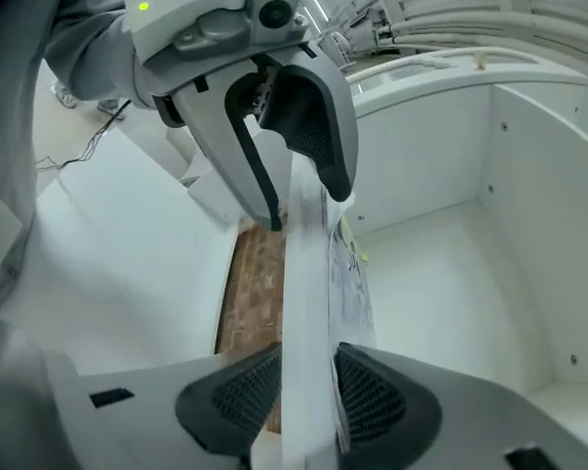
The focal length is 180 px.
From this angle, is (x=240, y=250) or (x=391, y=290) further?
(x=240, y=250)

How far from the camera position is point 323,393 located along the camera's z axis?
0.078 meters

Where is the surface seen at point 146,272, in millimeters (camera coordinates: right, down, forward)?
(-403, 90, 408)

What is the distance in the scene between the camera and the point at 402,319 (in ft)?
0.812

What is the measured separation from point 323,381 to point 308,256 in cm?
8.4

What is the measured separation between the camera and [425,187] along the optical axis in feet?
0.896

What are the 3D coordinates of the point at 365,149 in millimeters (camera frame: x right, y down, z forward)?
(102, -128, 239)

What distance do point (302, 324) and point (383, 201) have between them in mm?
291

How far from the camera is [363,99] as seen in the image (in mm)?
198

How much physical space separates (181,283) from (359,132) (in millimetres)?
566

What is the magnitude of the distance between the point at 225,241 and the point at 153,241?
261mm

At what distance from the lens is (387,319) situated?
0.262 m

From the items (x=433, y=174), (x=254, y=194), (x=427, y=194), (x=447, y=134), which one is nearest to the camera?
(x=254, y=194)

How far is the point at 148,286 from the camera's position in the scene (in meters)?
0.397

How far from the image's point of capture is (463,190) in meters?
0.262

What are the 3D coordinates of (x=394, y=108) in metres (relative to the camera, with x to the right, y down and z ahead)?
(0.126, -0.170, 0.189)

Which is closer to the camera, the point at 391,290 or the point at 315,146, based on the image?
the point at 315,146

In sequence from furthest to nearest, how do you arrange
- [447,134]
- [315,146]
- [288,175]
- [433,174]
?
1. [288,175]
2. [433,174]
3. [447,134]
4. [315,146]

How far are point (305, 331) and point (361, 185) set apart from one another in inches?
10.26

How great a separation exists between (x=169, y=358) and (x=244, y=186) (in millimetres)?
515

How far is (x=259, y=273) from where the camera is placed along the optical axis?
0.613 metres

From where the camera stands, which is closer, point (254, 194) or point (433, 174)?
point (254, 194)

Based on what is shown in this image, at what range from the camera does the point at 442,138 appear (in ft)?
0.660
